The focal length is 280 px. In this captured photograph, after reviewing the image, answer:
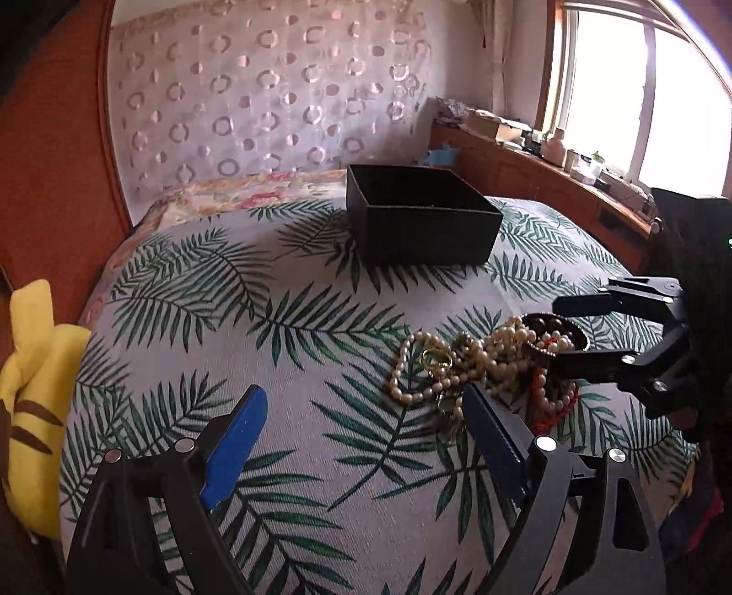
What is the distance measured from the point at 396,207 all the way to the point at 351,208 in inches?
3.27

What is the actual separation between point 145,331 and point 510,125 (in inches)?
78.47

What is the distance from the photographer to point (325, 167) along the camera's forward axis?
1915 millimetres

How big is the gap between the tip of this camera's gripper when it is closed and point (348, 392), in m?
0.03

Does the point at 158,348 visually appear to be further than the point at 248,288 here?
No

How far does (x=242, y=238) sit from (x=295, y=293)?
11.4cm

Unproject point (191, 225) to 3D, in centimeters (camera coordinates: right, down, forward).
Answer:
(-21.9, -10.8, 29.2)

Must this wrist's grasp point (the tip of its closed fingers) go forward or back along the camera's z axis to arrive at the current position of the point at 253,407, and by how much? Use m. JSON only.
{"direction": "back", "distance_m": 0.032}

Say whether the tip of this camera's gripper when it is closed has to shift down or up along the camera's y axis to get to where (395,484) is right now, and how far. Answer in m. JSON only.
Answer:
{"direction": "down", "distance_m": 0.050}

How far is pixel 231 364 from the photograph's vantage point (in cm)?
16.2

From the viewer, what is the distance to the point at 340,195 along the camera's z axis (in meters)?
1.09

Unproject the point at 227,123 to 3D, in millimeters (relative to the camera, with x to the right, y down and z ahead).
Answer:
(-933, -1268, 1417)

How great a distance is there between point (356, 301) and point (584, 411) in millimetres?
191

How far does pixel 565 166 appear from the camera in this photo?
1176 millimetres

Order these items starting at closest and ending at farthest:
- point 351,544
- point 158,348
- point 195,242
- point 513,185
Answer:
1. point 351,544
2. point 158,348
3. point 195,242
4. point 513,185

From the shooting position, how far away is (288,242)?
0.27 meters

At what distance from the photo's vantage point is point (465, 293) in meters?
0.23

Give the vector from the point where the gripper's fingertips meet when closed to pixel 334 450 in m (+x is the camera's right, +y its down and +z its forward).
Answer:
(-0.016, 0.036, 0.000)

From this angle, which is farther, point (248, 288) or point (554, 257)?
point (554, 257)

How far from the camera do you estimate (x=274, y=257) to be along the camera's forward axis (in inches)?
9.69

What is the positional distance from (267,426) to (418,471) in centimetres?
8.2

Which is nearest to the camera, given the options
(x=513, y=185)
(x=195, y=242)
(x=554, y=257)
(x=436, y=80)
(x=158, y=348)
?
(x=158, y=348)

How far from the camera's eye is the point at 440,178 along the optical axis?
1.005 feet

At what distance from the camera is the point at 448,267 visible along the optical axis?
251 millimetres

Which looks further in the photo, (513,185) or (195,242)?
(513,185)

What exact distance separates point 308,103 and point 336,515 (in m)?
2.12

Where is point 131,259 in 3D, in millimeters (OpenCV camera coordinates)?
(-275, -61, 241)
